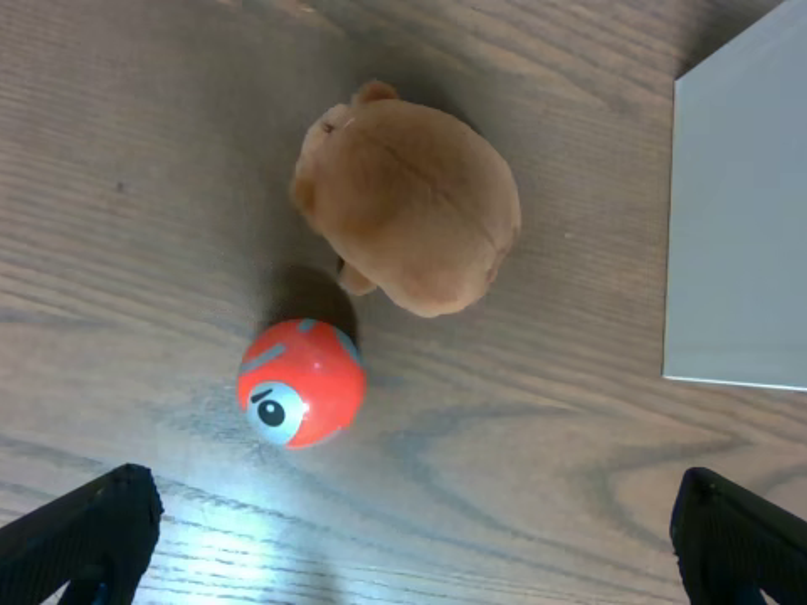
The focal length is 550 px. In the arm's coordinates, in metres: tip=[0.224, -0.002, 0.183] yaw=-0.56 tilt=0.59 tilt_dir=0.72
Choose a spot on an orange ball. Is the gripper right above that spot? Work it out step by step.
Orange ball: pixel (300, 385)
Where the gripper would land: (341, 415)
Gap right in the picture ≈ -0.019 m
Gap up in the picture ≈ 0.013 m
Picture right, in the arm's axes = (cos(yaw), sin(yaw)) = (cos(-0.56), sin(-0.56)) = (0.847, -0.531)
Picture up, in the arm's axes = (-sin(yaw), cos(yaw)) = (0.531, 0.847)
Move = gap right × picture right + gap up × picture up = -0.019 × (0.847, -0.531) + 0.013 × (0.531, 0.847) = (-0.009, 0.021) m
Goal = tip + move = (0.224, -0.002) + (-0.009, 0.021) = (0.215, 0.019) m
Distance to move = √((-0.009)² + 0.021²) = 0.023 m
Lined up (within 0.02 m)? 0.023 ≥ 0.02, so no
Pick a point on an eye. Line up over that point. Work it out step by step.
Eye: pixel (274, 410)
Where the gripper would land: (341, 415)
Gap right in the picture ≈ -0.029 m
Gap up in the picture ≈ 0.002 m
Picture right, in the arm's axes = (cos(yaw), sin(yaw)) = (cos(-0.56), sin(-0.56)) = (0.847, -0.531)
Picture up, in the arm's axes = (-sin(yaw), cos(yaw)) = (0.531, 0.847)
Move = gap right × picture right + gap up × picture up = -0.029 × (0.847, -0.531) + 0.002 × (0.531, 0.847) = (-0.024, 0.017) m
Goal = tip + move = (0.224, -0.002) + (-0.024, 0.017) = (0.200, 0.015) m
Distance to move = √((-0.024)² + 0.017²) = 0.029 m
Lined up before moving (within 0.02 m)? 0.029 ≥ 0.02, so no
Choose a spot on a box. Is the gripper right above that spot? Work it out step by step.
Box: pixel (791, 316)
Where the gripper would land: (341, 415)
Gap right in the picture ≈ 0.188 m
Gap up in the picture ≈ 0.045 m
Picture right, in the arm's axes = (cos(yaw), sin(yaw)) = (cos(-0.56), sin(-0.56)) = (0.847, -0.531)
Picture up, in the arm's axes = (-sin(yaw), cos(yaw)) = (0.531, 0.847)
Move = gap right × picture right + gap up × picture up = 0.188 × (0.847, -0.531) + 0.045 × (0.531, 0.847) = (0.183, -0.062) m
Goal = tip + move = (0.224, -0.002) + (0.183, -0.062) = (0.407, -0.064) m
Distance to move = √(0.183² + (-0.062)²) = 0.193 m
Lined up (within 0.02 m)? 0.193 ≥ 0.02, so no
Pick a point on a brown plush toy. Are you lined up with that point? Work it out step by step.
Brown plush toy: pixel (406, 194)
Where the gripper would land: (341, 415)
Gap right in the picture ≈ 0.022 m
Gap up in the picture ≈ 0.092 m
Picture right, in the arm's axes = (cos(yaw), sin(yaw)) = (cos(-0.56), sin(-0.56)) = (0.847, -0.531)
Picture up, in the arm's axes = (-sin(yaw), cos(yaw)) = (0.531, 0.847)
Move = gap right × picture right + gap up × picture up = 0.022 × (0.847, -0.531) + 0.092 × (0.531, 0.847) = (0.067, 0.066) m
Goal = tip + move = (0.224, -0.002) + (0.067, 0.066) = (0.291, 0.064) m
Distance to move = √(0.067² + 0.066²) = 0.094 m
Lined up (within 0.02 m)? 0.094 ≥ 0.02, so no
